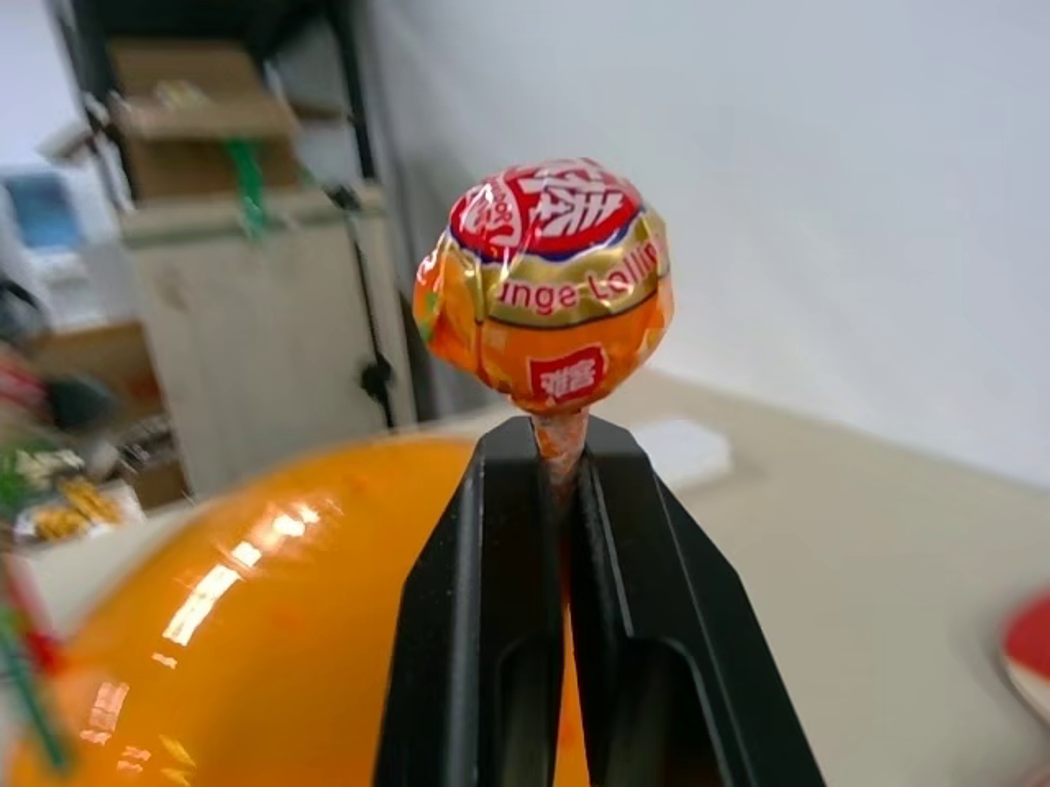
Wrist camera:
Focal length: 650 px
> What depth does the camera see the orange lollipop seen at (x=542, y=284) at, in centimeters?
About 6.8 cm.
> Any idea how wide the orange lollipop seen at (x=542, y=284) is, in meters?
About 0.027 m.
